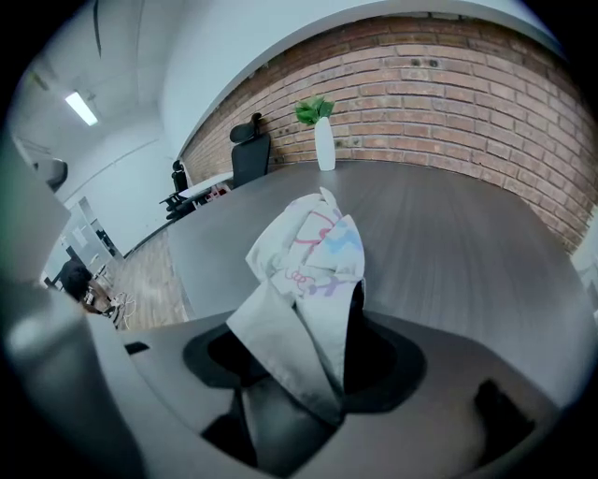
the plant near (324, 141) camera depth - 47 cm
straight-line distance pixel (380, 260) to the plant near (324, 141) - 51 cm
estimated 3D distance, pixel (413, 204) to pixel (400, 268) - 18 cm
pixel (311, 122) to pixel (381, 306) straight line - 62 cm
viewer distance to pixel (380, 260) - 16 cm
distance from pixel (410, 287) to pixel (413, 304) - 2 cm
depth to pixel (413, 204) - 24 cm
